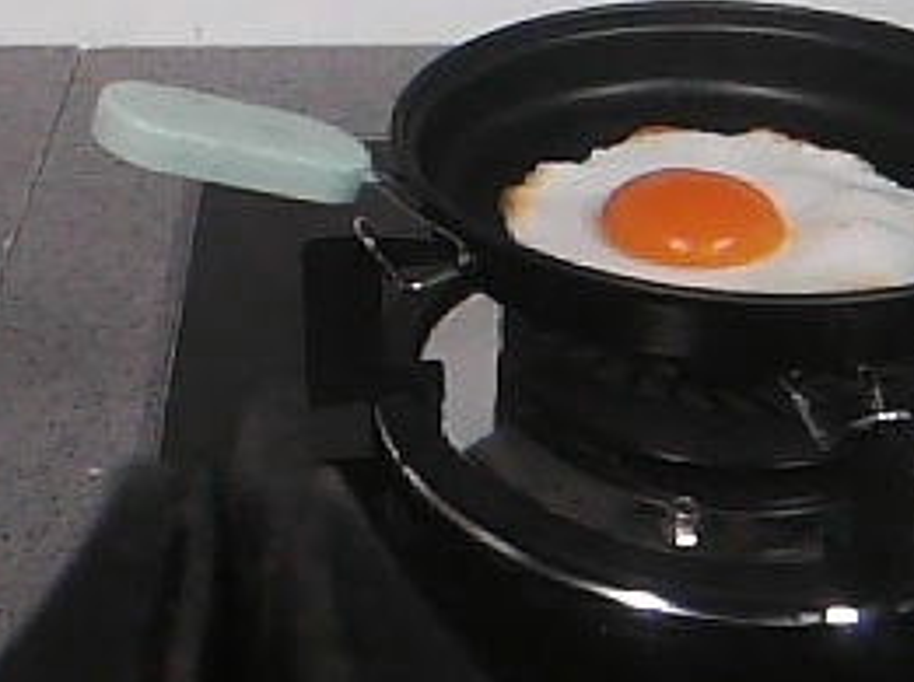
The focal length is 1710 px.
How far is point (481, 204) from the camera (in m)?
0.441
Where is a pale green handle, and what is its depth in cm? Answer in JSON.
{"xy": [222, 141], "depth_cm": 38.0}
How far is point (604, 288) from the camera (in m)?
0.371
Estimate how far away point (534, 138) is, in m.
0.480
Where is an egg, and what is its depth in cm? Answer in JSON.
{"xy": [758, 211], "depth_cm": 41.2}
